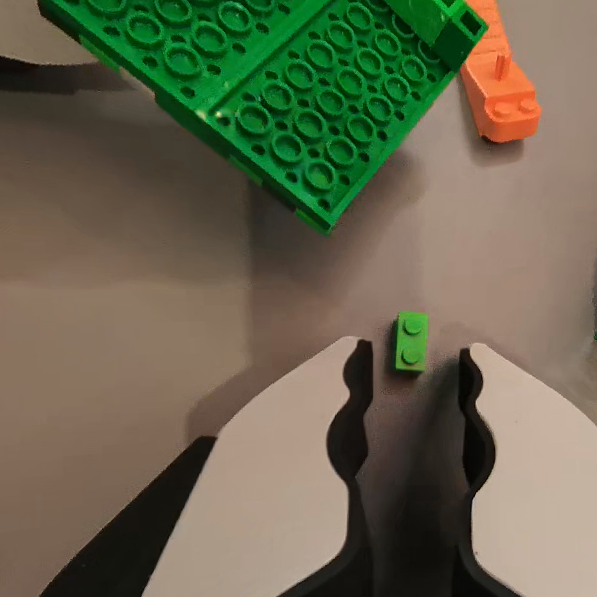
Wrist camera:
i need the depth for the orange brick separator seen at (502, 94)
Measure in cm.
around 15.0 cm

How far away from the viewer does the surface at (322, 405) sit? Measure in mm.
around 100 mm

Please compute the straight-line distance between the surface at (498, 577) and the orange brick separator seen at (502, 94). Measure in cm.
around 13.5 cm

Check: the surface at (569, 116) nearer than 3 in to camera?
no

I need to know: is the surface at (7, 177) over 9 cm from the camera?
yes

